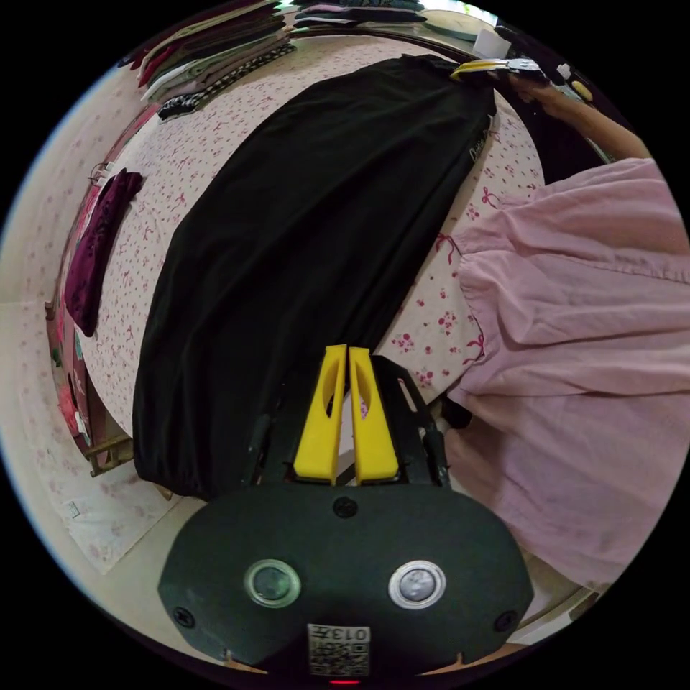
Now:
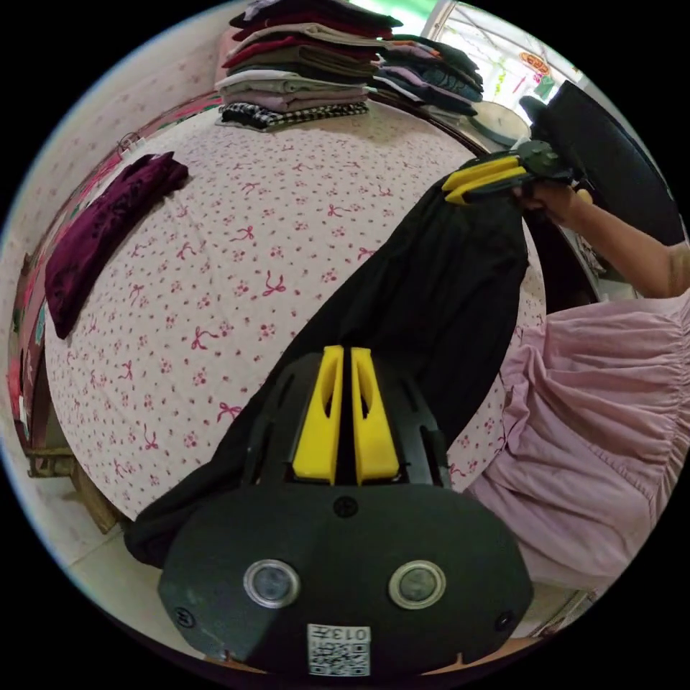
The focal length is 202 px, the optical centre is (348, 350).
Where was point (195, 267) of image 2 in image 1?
[154, 241]
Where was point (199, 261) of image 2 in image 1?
[155, 235]
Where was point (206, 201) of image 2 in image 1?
[156, 190]
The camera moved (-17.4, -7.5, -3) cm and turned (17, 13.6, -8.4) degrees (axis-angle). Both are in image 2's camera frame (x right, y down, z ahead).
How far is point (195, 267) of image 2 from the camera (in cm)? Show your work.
Same point in image 1: (154, 241)
Lens distortion: too large to triangulate
Estimated depth ≈ 24.9 cm
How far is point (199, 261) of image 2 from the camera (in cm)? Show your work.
Same point in image 1: (155, 235)
Lens distortion: too large to triangulate
Estimated depth ≈ 25.2 cm
